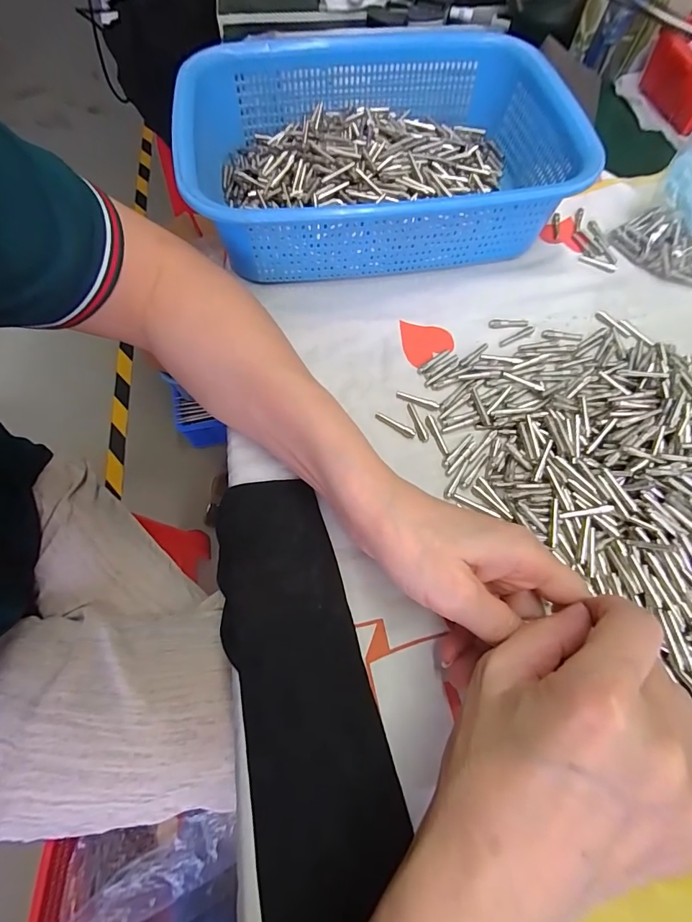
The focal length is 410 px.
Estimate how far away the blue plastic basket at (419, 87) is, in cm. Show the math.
Edge pixels: (174, 173), (600, 140)
True size: about 34.0 cm
Size in the image = sqrt((600 - 174)^2 + (173 - 140)^2) = 427 px
Distance from the camera = focal length * true size / size in the image = 410 * 34.0 / 427 = 32.6 cm
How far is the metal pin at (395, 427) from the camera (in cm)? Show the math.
Edge pixels: (374, 415), (415, 436)
True size: about 3.0 cm
Size in the image = sqrt((415 - 374)^2 + (436 - 415)^2) = 46 px
Distance from the camera = focal length * true size / size in the image = 410 * 3.0 / 46 = 26.7 cm
